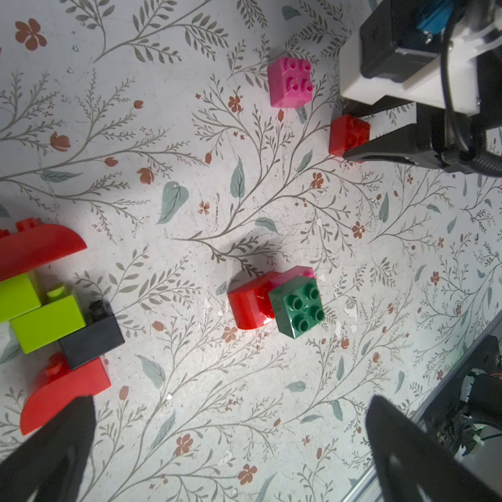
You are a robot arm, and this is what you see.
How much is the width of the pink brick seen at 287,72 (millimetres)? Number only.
36
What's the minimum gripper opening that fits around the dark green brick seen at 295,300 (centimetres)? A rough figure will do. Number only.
4
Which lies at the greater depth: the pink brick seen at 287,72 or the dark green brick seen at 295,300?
pink brick
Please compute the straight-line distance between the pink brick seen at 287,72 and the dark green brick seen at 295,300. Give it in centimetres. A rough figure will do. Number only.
18
